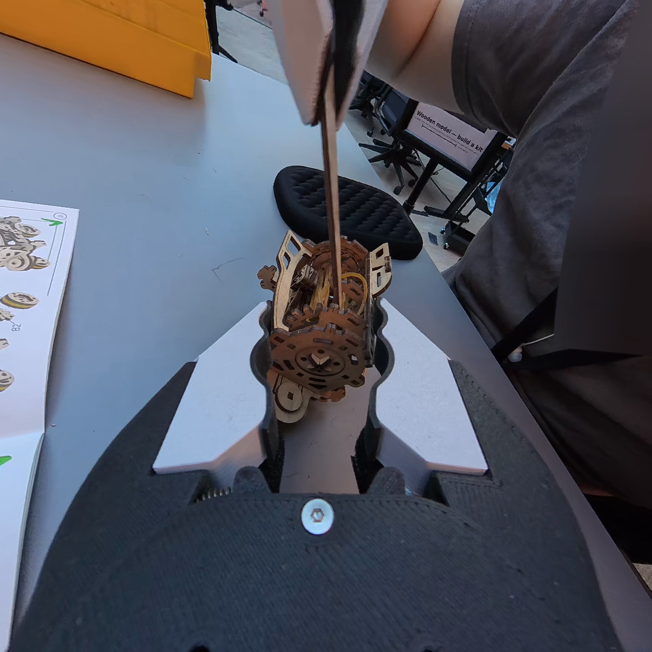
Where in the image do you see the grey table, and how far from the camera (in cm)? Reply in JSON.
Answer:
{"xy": [141, 176], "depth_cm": 23.2}

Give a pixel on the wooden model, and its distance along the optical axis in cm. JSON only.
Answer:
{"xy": [326, 331], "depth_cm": 11.6}

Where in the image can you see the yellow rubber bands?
(365,287)

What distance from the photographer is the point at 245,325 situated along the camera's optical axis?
4.36 inches

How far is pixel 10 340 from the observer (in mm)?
127

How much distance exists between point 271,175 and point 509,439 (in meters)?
0.341

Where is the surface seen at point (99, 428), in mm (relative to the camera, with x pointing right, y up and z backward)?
(-104, -47, -126)

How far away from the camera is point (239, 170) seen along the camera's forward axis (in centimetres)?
29.7

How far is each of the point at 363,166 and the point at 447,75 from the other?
0.549 feet

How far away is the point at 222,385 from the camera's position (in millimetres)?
83

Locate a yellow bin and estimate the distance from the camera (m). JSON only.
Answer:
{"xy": [106, 35], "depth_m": 0.282}

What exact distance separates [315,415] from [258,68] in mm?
3923

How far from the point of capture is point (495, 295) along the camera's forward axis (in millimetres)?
296

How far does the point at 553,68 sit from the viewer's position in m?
0.248

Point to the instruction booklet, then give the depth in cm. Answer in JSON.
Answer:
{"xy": [28, 300], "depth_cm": 14.1}

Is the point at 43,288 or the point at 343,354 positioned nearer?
the point at 343,354

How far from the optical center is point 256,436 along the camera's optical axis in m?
0.070

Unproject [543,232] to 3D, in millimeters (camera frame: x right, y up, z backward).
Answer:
(198, 85, -250)

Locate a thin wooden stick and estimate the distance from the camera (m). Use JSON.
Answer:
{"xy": [333, 218], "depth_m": 0.124}

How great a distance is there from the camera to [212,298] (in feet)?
0.625

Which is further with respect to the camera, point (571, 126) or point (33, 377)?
point (571, 126)

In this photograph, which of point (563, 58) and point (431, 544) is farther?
point (563, 58)

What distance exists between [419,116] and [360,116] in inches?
127.62
